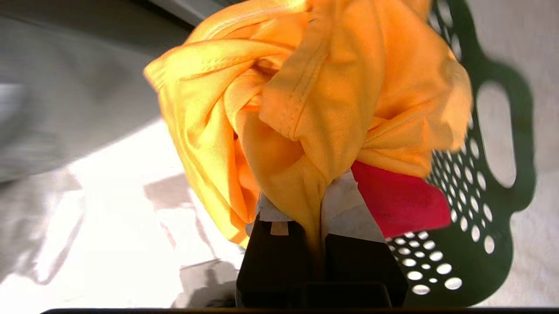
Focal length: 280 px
what is distance between the spot at 64,86 and the spot at 94,236
[m] Use a full sentence. -> The vector from the spot at 64,86 to the spot at 94,236 has a length of 0.596 meters.
For this image, determine the depth of the spot at 144,137. [m] Use a full sentence. -> Seen from the camera, the spot at 144,137 lies at a depth of 0.720 meters.
what depth is the spot at 81,290 at
[m] Use a full sentence. -> Seen from the camera, the spot at 81,290 lies at a depth of 0.834 meters.
